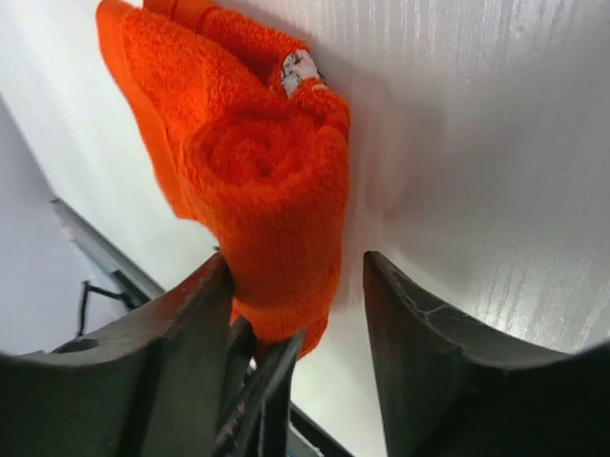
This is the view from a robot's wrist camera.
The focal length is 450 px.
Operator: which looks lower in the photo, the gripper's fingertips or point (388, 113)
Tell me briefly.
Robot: The gripper's fingertips are lower in the photo.
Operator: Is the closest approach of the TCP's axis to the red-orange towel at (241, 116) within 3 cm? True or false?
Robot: false
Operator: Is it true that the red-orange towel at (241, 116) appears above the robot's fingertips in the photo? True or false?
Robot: True.
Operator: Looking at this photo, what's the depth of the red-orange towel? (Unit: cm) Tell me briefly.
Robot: 12.9 cm.
